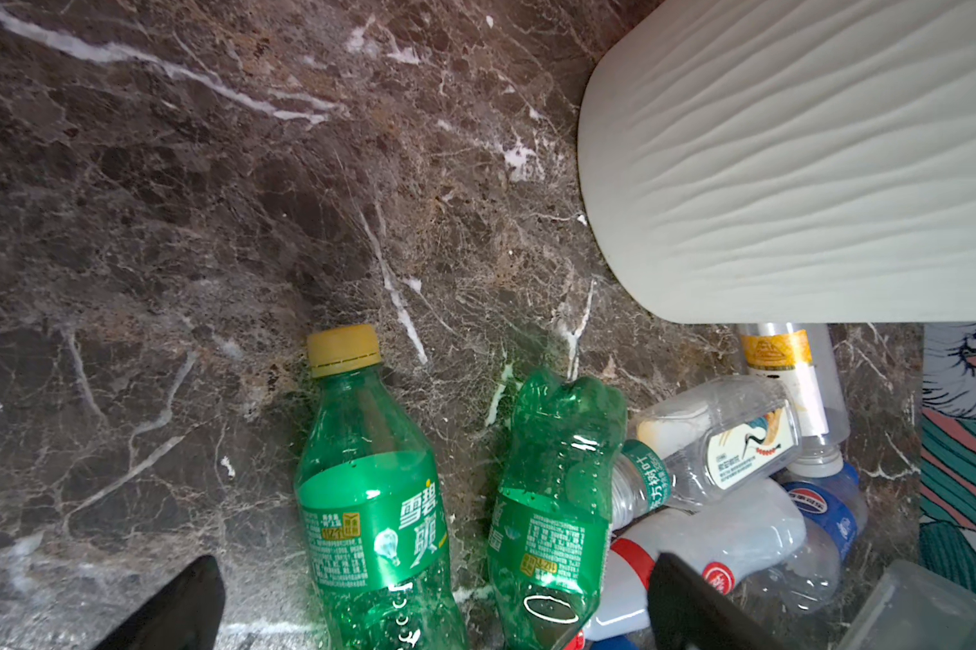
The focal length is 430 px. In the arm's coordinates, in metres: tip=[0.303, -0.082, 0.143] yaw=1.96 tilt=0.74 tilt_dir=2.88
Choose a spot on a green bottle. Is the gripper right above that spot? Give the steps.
Green bottle: pixel (368, 486)
Where the gripper would land: (323, 493)
Gap right in the image ≈ 0.015 m
Gap up in the image ≈ 0.002 m
Image right, in the arm's axes = (cos(yaw), sin(yaw)) = (cos(1.96), sin(1.96)) = (-0.379, 0.925)
Image up, in the arm's axes = (-sin(yaw), cos(yaw)) = (-0.925, -0.379)
Move = gap right × image right + gap up × image up = 0.015 × (-0.379, 0.925) + 0.002 × (-0.925, -0.379) = (-0.008, 0.013) m
Target = tip + move = (0.303, -0.082) + (-0.008, 0.013) = (0.295, -0.069) m
Distance to move = √((-0.008)² + 0.013²) = 0.015 m
Lined up (within 0.02 m)? 0.015 < 0.02, so yes
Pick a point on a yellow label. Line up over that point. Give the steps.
Yellow label: pixel (772, 352)
Where the gripper would land: (323, 493)
Gap right in the image ≈ 0.371 m
Gap up in the image ≈ 0.056 m
Image right, in the arm's axes = (cos(yaw), sin(yaw)) = (cos(1.96), sin(1.96)) = (-0.379, 0.925)
Image up, in the arm's axes = (-sin(yaw), cos(yaw)) = (-0.925, -0.379)
Move = gap right × image right + gap up × image up = 0.371 × (-0.379, 0.925) + 0.056 × (-0.925, -0.379) = (-0.192, 0.322) m
Target = tip + move = (0.303, -0.082) + (-0.192, 0.322) = (0.111, 0.240) m
Distance to move = √((-0.192)² + 0.322²) = 0.375 m
Already lined up (within 0.02 m)? 0.375 ≥ 0.02, so no
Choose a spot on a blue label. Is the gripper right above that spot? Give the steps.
Blue label: pixel (814, 499)
Where the gripper would land: (323, 493)
Gap right in the image ≈ 0.403 m
Gap up in the image ≈ -0.056 m
Image right, in the arm's axes = (cos(yaw), sin(yaw)) = (cos(1.96), sin(1.96)) = (-0.379, 0.925)
Image up, in the arm's axes = (-sin(yaw), cos(yaw)) = (-0.925, -0.379)
Move = gap right × image right + gap up × image up = 0.403 × (-0.379, 0.925) + (-0.056) × (-0.925, -0.379) = (-0.101, 0.394) m
Target = tip + move = (0.303, -0.082) + (-0.101, 0.394) = (0.202, 0.312) m
Distance to move = √((-0.101)² + 0.394²) = 0.407 m
Lined up (within 0.02 m)? 0.407 ≥ 0.02, so no
